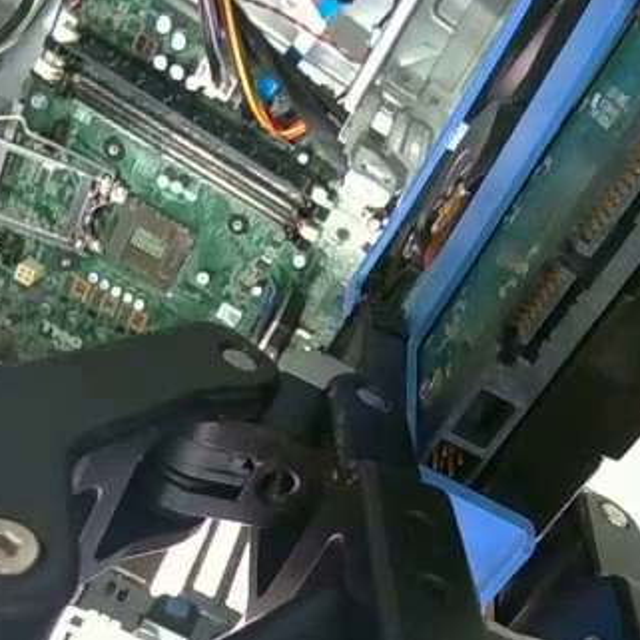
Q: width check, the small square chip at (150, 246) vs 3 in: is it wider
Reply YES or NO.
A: NO
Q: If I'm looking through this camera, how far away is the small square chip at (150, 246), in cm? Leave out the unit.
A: 44.3
